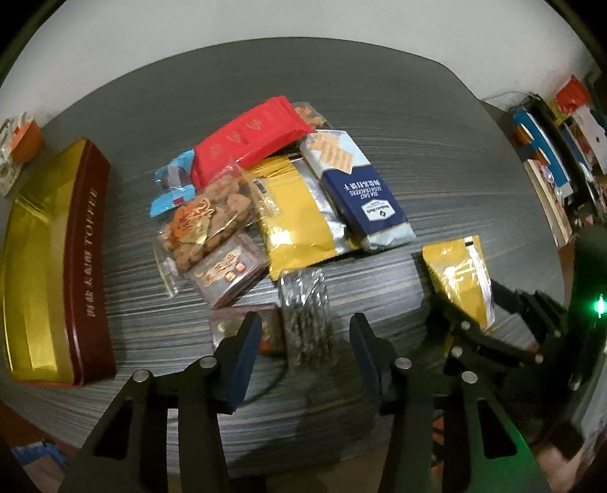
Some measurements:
pixel of the silver foil packet ... x=305, y=315
blue wrapper (x, y) ... x=170, y=190
red packet (x, y) ... x=246, y=140
